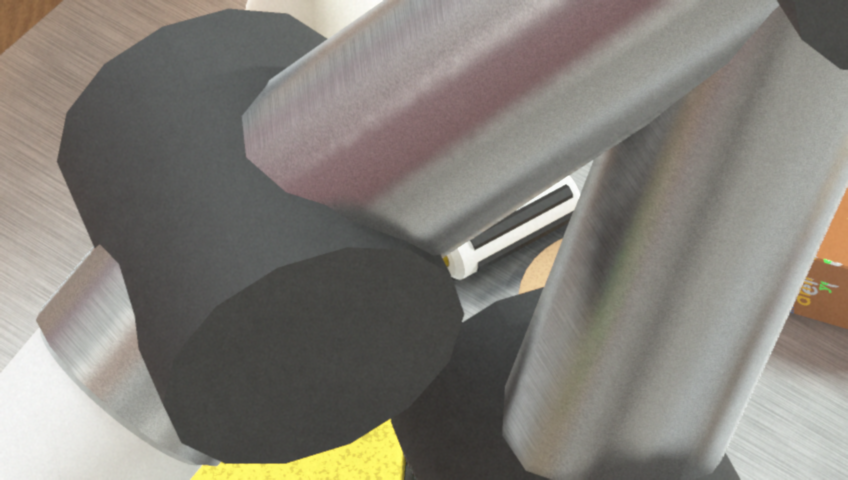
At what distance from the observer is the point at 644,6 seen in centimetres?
111.4

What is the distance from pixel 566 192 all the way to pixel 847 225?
5.07 inches

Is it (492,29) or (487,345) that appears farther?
(487,345)

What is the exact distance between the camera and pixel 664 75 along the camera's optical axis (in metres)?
1.13

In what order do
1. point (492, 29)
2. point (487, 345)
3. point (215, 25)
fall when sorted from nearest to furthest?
point (492, 29)
point (215, 25)
point (487, 345)

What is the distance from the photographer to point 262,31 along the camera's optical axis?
1.23m

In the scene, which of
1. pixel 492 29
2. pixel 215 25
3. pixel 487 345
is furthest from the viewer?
pixel 487 345

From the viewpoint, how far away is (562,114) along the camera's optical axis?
1.14 meters

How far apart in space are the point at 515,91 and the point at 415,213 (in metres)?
0.06

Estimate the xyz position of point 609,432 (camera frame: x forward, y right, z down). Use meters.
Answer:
(1.245, 0.064, 0.067)

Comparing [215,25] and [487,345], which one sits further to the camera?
[487,345]

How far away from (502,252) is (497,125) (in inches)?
18.31

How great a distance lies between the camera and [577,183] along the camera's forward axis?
65.17 inches

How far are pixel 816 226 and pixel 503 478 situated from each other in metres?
0.16

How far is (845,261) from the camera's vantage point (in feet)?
5.15

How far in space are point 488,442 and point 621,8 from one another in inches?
9.04

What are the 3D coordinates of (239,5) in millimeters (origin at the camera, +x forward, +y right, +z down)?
(1731, -89, -113)

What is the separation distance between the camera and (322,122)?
117.4 centimetres

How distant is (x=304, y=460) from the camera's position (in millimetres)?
1503

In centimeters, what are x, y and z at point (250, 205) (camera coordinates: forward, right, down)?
(117.7, -5.7, -1.1)

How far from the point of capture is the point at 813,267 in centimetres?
157.6

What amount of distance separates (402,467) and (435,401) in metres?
0.21
